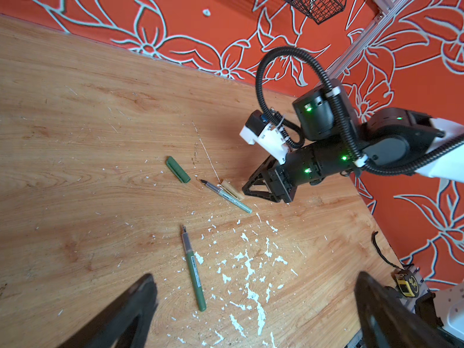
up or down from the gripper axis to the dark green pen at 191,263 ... down
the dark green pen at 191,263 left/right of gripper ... left
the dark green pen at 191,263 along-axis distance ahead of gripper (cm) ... 15.2
